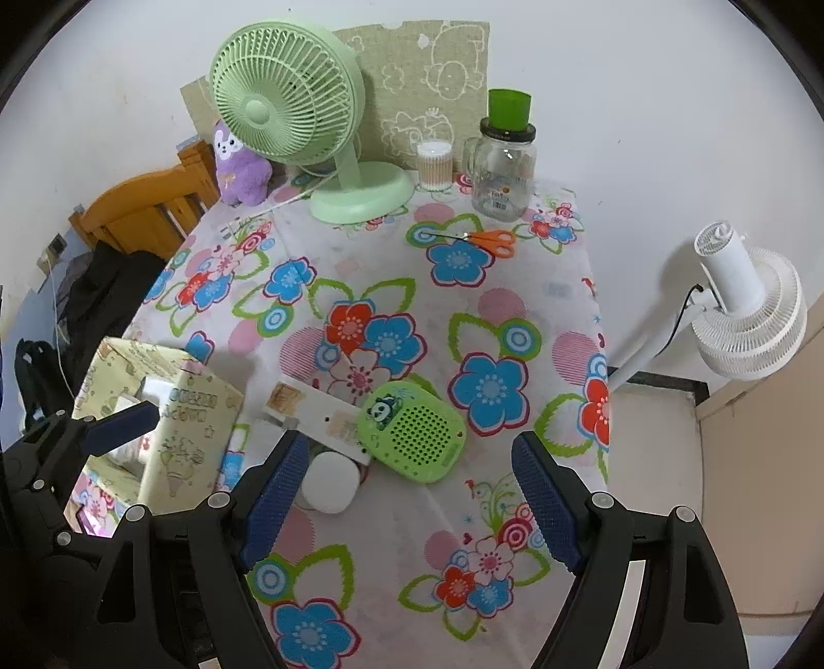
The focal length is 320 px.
**Question:** To keep the part of the open yellow patterned box at (x=170, y=402) in the shot while discarding one half, left or right, which half goes?
**Answer:** Right.

**Question:** Would it be wrong to say the part of the open yellow patterned box at (x=170, y=402) is in the right half of the picture?
**Answer:** Yes.

